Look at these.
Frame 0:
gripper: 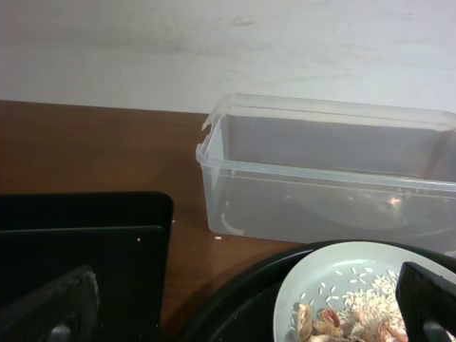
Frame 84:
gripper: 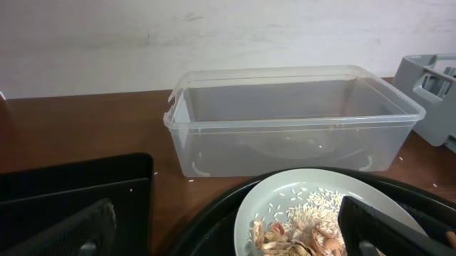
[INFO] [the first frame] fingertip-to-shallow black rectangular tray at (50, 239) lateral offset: Left 20.5 cm
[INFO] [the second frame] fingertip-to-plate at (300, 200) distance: 21.8 cm
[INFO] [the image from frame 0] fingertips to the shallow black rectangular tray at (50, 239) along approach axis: 18.1 cm
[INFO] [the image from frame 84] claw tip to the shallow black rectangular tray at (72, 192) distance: 31.6 cm
